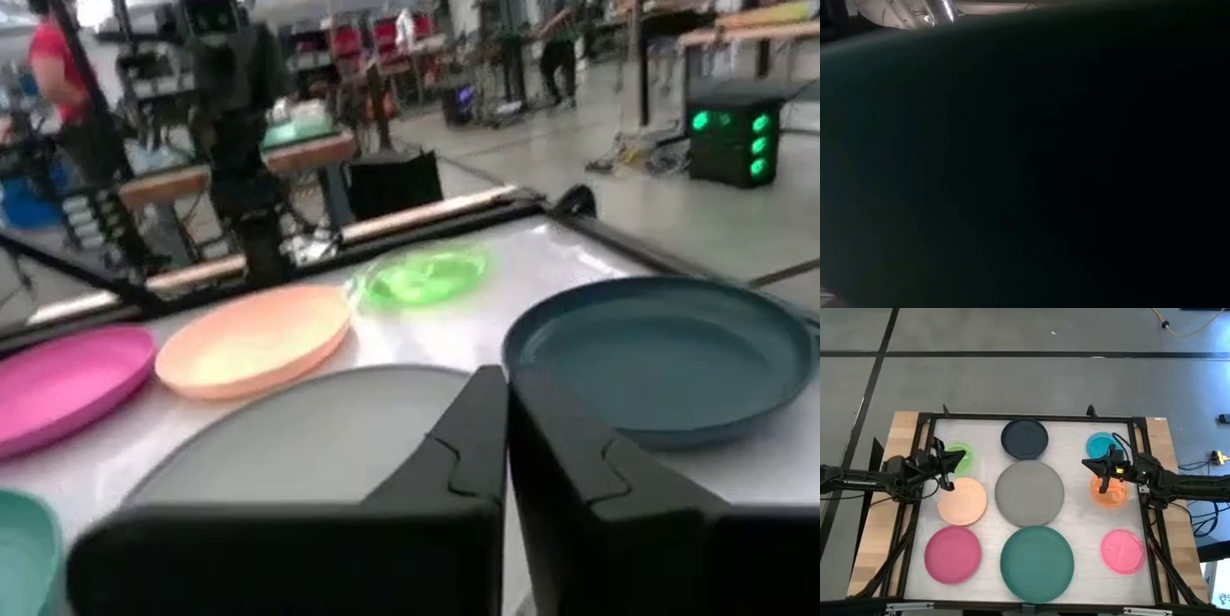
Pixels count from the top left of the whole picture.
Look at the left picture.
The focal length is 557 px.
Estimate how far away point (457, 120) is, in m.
5.225
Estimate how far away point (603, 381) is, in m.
0.386
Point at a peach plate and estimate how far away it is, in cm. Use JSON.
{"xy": [251, 336], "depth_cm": 57.4}
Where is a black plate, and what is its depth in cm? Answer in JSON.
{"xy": [664, 358], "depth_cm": 40.0}
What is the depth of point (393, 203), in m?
2.740
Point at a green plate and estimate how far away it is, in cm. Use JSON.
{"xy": [421, 272], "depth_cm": 62.9}
